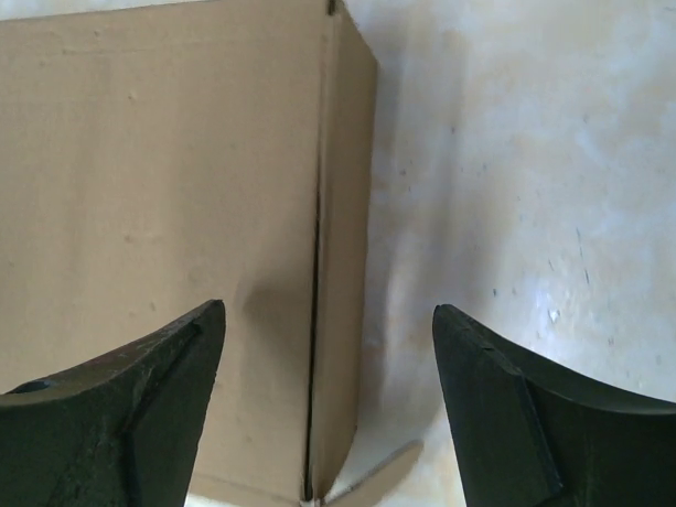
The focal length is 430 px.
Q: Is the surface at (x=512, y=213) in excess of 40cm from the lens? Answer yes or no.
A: no
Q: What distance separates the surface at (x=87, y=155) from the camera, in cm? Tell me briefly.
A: The surface at (x=87, y=155) lies at roughly 17.6cm from the camera.
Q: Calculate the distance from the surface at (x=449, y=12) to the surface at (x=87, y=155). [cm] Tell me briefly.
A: The distance from the surface at (x=449, y=12) to the surface at (x=87, y=155) is 16.5cm.
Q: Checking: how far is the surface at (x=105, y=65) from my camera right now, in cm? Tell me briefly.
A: The surface at (x=105, y=65) lies at roughly 17.0cm from the camera.
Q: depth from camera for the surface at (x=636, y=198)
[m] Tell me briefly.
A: The depth of the surface at (x=636, y=198) is 0.176m.
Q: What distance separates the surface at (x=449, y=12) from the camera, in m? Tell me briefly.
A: The surface at (x=449, y=12) has a depth from the camera of 0.187m.
